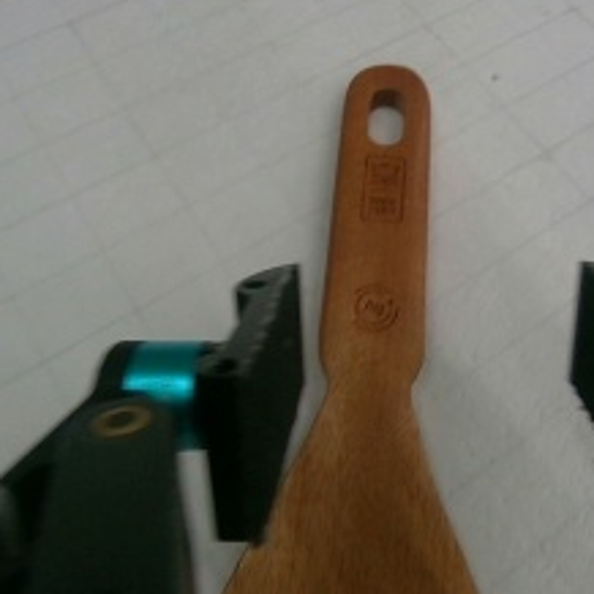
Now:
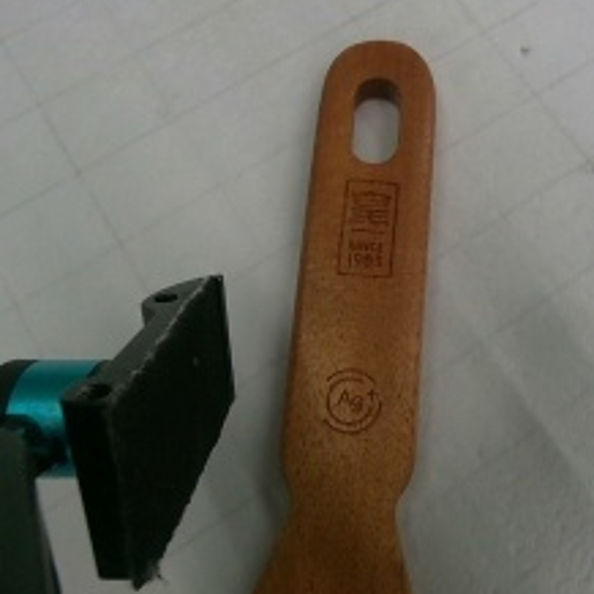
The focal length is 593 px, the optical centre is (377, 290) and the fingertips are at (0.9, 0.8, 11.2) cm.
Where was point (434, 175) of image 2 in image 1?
[431, 160]
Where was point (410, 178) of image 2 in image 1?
[414, 155]
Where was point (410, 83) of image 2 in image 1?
[411, 92]
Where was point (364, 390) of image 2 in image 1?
[384, 300]
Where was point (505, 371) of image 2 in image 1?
[490, 299]
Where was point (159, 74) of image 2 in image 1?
[218, 88]
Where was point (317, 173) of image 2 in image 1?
[344, 151]
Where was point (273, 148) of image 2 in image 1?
[307, 140]
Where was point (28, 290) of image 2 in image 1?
[114, 240]
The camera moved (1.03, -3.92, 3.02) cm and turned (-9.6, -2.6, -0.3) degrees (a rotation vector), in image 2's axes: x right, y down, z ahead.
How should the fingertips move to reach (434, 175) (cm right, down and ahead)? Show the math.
Match in image 1: (431, 160)
Lens distortion: small
Corrected for the turn = (431, 160) rotated by (9.6, 2.6, 0.3) degrees = (463, 50)
Shift in y = 50 - 175 = -125 px
Pixels from centre = 50 - 290 = -240 px
Depth = (focal length * move down - pixels from centre * move ahead) / shift = (593 * (-3.92) - (-240) * 3.02) / (-125) = (-2324.56 - (-724.8)) / (-125) = -1599.76 / (-125) = 12.8 cm
Right of the camera = (x - centre x) * depth / focal length = (434 - 377) * 12.8 / 593 = 1.2 cm
Down from the camera = (y - centre y) * depth / focal length = (175 - 290) * 12.8 / 593 = -2.5 cm
From the fingertips = (right, down, depth) - fingertips = (1.2, -2.5, 12.8) - (0.9, 0.8, 11.2) = (0.3, -3.3, 1.6) cm
Is that point where the fingertips would close? no
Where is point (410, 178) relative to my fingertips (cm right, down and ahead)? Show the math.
Match in image 1: (414, 155)
Lens distortion: small
Corrected for the turn = (414, 155) rotated by (9.6, 2.6, 0.3) degrees = (445, 45)
Shift in y = 45 - 178 = -133 px
Pixels from centre = 45 - 290 = -245 px
Depth = (focal length * move down - pixels from centre * move ahead) / shift = (593 * (-3.92) - (-245) * 3.02) / (-133) = (-2324.56 - (-739.9)) / (-133) = -1584.66 / (-133) = 11.9 cm
Right of the camera = (x - centre x) * depth / focal length = (410 - 377) * 11.9 / 593 = 0.7 cm
Down from the camera = (y - centre y) * depth / focal length = (178 - 290) * 11.9 / 593 = -2.2 cm
From the fingertips = (right, down, depth) - fingertips = (0.7, -2.2, 11.9) - (0.9, 0.8, 11.2) = (-0.2, -3.0, 0.7) cm
Is that point where the fingertips would close? no
